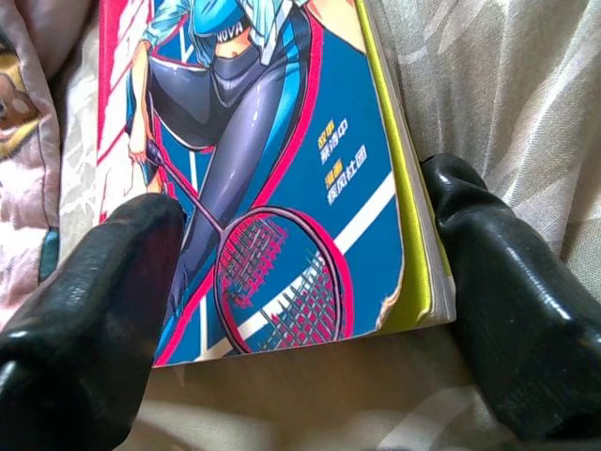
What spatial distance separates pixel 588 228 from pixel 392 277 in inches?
1.83

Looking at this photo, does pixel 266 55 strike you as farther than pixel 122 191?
No

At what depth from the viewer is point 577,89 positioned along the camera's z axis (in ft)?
0.253

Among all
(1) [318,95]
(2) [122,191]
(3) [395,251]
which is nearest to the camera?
(3) [395,251]

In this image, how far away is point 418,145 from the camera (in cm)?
10.3

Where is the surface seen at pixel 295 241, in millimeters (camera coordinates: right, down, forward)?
(0, 5, 91)

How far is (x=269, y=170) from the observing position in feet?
0.334

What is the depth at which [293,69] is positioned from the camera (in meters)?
0.100

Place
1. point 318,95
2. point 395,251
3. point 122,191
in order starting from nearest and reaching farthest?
1. point 395,251
2. point 318,95
3. point 122,191

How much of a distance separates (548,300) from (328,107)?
5.9 cm

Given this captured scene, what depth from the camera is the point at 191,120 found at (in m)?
0.134

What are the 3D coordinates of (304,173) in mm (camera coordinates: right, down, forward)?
(2, -11, 92)

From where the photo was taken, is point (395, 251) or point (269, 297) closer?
point (395, 251)

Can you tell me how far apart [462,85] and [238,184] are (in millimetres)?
66

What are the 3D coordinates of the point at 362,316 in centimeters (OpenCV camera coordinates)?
(1.3, 1.9, 7.3)

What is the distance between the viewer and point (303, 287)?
0.086 meters

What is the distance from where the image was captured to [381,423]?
8.7cm

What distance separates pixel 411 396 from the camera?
0.085 meters

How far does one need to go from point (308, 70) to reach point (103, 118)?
0.133 meters

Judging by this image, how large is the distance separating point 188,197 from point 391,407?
0.286 ft

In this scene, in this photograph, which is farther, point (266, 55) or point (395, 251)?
point (266, 55)

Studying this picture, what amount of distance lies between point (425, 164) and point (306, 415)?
71 mm

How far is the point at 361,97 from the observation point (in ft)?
0.271
